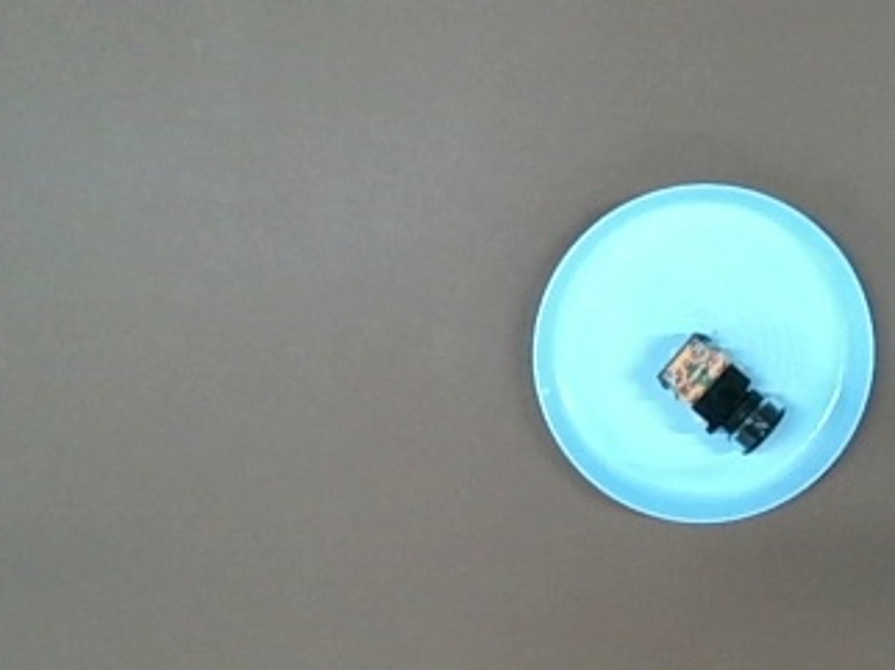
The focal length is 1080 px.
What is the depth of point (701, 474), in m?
0.61
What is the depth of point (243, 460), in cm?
62.4
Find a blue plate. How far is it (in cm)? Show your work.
Pixel: (712, 259)
Opposite edges: (535, 353), (874, 353)
Span in the image = 874 - 535 = 339 px
Real span: about 18.6 cm
Depth = focal length * real span / span in the image = 1080 * 18.6 / 339 = 59.3 cm
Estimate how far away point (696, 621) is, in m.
0.63
